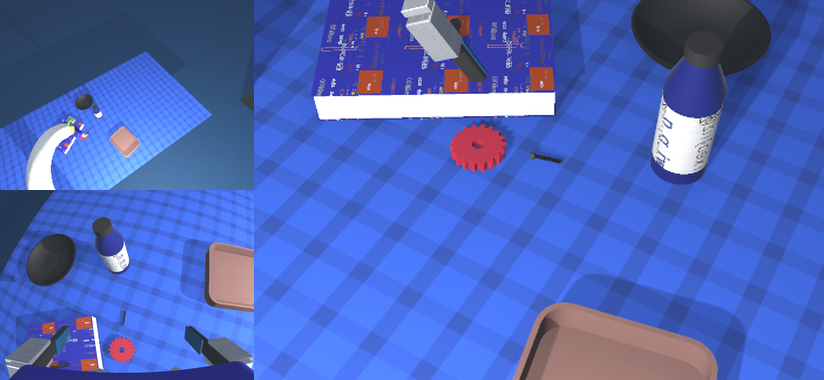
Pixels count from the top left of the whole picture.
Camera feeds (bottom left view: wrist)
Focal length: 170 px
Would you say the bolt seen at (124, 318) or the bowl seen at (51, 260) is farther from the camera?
the bowl
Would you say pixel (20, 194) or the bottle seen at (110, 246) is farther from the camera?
pixel (20, 194)
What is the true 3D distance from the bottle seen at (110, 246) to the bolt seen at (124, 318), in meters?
0.146 meters
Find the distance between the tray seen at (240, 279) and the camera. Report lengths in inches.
13.0 inches
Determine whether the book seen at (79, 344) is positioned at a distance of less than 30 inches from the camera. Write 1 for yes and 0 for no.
1
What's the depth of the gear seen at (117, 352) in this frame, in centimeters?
31.6 centimeters
